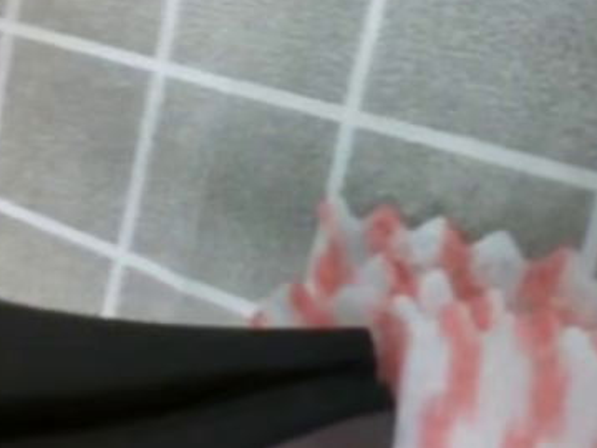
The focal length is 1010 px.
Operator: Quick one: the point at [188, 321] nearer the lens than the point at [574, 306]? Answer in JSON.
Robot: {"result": false}
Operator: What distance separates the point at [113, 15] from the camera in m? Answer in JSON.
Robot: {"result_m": 0.210}
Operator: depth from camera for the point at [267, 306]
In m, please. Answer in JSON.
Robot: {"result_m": 0.181}
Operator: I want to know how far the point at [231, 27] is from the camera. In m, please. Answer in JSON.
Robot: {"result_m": 0.190}
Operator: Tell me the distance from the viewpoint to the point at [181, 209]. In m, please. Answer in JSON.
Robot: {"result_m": 0.197}
